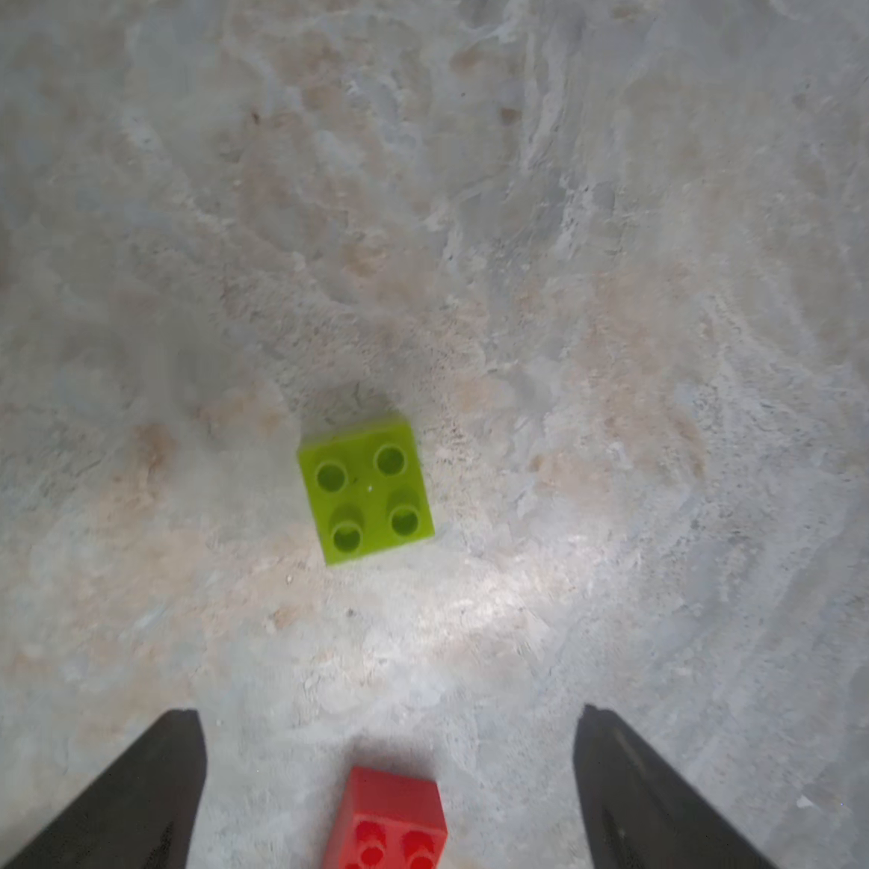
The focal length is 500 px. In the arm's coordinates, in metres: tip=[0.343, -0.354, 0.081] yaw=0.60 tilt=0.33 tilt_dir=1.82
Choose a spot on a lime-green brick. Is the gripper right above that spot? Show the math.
Lime-green brick: pixel (365, 489)
Where the gripper would land: (369, 585)
Offset right in the picture ~ -0.002 m
Offset up in the picture ~ 0.032 m
Picture right, in the arm's axes = (cos(yaw), sin(yaw)) = (cos(0.60), sin(0.60)) = (0.825, 0.565)
Picture up, in the arm's axes = (-sin(yaw), cos(yaw)) = (-0.565, 0.825)
Move = offset right * picture right + offset up * picture up = -0.002 * (0.825, 0.565) + 0.032 * (-0.565, 0.825) = (-0.020, 0.025) m
Goal = tip + move = (0.343, -0.354) + (-0.020, 0.025) = (0.323, -0.329) m
Length of the move = sqrt((-0.020)**2 + 0.025**2) = 0.032 m
Lined up (within 0.02 m)? 0.032 >= 0.02, so no
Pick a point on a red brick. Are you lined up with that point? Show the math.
Red brick: pixel (389, 823)
Where the gripper would land: (369, 585)
Offset right in the picture ~ 0.005 m
Offset up in the picture ~ -0.067 m
Picture right, in the arm's axes = (cos(yaw), sin(yaw)) = (cos(0.60), sin(0.60)) = (0.825, 0.565)
Picture up, in the arm's axes = (-sin(yaw), cos(yaw)) = (-0.565, 0.825)
Move = offset right * picture right + offset up * picture up = 0.005 * (0.825, 0.565) + (-0.067) * (-0.565, 0.825) = (0.042, -0.052) m
Goal = tip + move = (0.343, -0.354) + (0.042, -0.052) = (0.385, -0.406) m
Length of the move = sqrt(0.042**2 + (-0.052)**2) = 0.067 m
Lined up (within 0.02 m)? 0.067 >= 0.02, so no
